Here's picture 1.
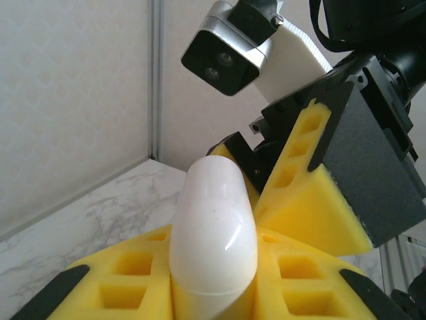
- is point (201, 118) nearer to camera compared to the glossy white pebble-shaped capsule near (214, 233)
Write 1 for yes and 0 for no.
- 0
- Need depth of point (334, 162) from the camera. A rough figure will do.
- About 83 millimetres.
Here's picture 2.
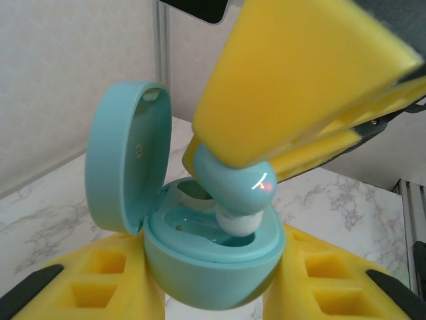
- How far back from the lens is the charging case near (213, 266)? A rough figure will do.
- About 62 millimetres.
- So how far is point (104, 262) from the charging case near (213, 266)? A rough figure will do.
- About 32 millimetres.
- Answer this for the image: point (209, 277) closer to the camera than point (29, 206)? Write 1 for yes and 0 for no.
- 1
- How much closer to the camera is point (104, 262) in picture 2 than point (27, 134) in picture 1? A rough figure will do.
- 459 millimetres.
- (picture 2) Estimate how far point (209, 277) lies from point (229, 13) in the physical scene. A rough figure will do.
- About 722 millimetres.
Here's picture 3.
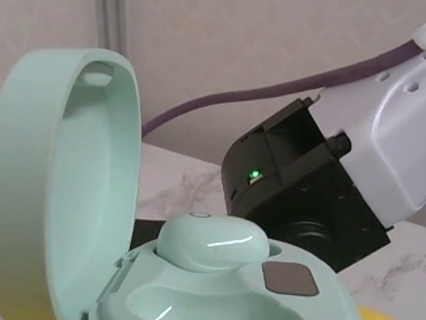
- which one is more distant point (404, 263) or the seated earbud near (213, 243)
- Point (404, 263).
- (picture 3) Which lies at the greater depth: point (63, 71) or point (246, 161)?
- Point (246, 161).
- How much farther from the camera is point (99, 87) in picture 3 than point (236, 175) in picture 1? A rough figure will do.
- 21 millimetres.
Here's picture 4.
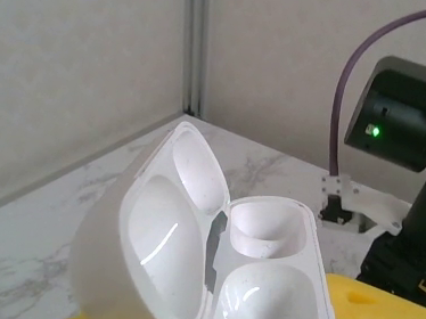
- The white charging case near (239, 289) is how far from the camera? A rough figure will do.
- About 73 millimetres.
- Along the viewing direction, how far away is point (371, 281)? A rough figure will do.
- About 334 millimetres.
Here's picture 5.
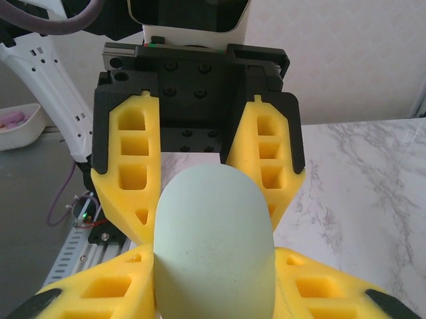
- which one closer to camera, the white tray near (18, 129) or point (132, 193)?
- Point (132, 193).
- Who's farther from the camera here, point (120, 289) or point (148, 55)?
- Point (148, 55).
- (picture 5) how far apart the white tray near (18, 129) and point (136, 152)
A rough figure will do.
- About 781 millimetres.
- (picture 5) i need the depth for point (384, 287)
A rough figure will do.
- About 381 millimetres.
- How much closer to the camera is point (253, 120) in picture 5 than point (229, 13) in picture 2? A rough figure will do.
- 543 millimetres.
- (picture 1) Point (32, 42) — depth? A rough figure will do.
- About 486 millimetres.
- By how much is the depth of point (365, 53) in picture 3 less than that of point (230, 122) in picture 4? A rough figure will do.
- 228 millimetres.
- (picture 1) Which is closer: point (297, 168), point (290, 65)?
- Point (297, 168).
